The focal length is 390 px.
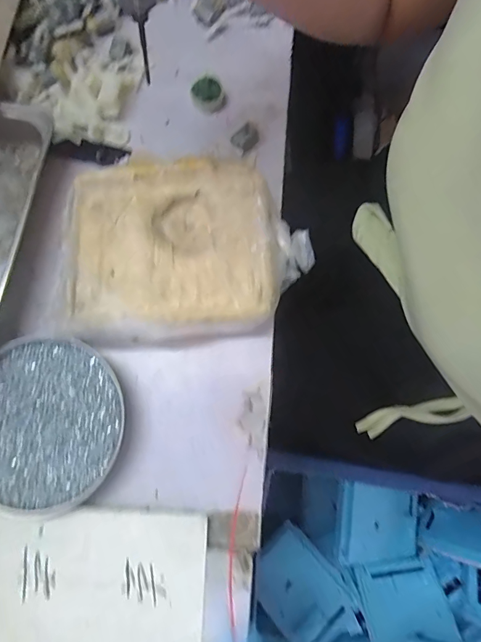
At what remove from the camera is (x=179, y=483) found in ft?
1.05

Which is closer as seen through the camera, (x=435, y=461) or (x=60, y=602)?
(x=60, y=602)

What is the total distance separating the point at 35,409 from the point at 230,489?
0.576 feet

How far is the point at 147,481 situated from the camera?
0.32 metres

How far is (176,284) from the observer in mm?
335

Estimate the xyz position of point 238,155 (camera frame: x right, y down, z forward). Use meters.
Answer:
(-0.003, -0.167, 0.385)

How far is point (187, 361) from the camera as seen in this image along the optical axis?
1.124ft

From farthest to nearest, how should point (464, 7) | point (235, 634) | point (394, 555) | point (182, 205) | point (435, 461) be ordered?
point (394, 555)
point (435, 461)
point (182, 205)
point (235, 634)
point (464, 7)

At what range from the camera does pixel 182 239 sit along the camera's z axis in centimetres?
35.9

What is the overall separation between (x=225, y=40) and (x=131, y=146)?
171 millimetres

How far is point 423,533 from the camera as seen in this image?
0.69 metres

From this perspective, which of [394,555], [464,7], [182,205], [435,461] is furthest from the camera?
[394,555]

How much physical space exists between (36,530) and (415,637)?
604 millimetres

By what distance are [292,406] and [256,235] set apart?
21.0 centimetres

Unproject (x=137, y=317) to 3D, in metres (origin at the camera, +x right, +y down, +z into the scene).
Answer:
(-0.087, -0.004, 0.325)

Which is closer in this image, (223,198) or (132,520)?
(132,520)

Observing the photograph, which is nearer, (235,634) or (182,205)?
(235,634)

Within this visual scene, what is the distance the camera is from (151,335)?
0.32 metres

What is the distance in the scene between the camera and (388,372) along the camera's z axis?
0.45 meters

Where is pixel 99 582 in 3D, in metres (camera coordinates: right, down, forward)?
(-0.109, 0.201, 0.301)

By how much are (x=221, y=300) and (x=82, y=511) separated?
202mm

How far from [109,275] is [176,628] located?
0.28 m

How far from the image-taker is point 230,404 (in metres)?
0.34
